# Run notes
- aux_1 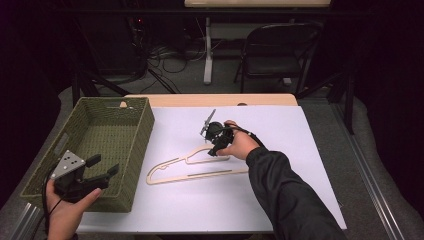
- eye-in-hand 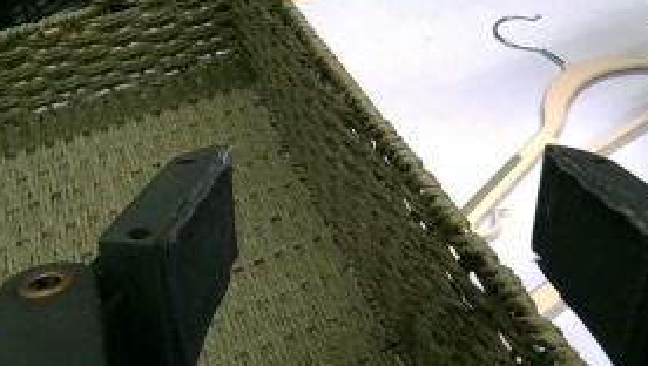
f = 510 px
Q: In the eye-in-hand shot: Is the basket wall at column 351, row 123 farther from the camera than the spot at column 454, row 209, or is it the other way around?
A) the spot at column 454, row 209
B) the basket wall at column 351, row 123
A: B
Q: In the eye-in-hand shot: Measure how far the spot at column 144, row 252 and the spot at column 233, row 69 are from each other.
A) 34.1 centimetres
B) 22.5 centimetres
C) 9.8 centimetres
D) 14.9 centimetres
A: A
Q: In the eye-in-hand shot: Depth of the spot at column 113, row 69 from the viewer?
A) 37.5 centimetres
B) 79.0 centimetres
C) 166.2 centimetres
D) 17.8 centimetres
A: A
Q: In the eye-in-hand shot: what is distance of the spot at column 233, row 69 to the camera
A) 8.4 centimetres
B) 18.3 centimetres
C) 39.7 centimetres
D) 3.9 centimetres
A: C
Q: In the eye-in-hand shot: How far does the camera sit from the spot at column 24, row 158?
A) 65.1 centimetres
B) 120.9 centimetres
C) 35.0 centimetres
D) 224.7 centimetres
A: C
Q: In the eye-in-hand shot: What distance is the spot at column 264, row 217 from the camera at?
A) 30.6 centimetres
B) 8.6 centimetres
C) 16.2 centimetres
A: A
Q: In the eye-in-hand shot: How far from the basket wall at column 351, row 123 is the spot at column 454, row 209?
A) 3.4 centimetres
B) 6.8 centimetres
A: B
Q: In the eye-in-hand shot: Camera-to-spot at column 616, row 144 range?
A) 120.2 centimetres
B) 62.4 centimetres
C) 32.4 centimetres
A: C
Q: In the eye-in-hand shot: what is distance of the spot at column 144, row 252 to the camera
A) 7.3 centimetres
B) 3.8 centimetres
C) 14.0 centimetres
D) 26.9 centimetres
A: A
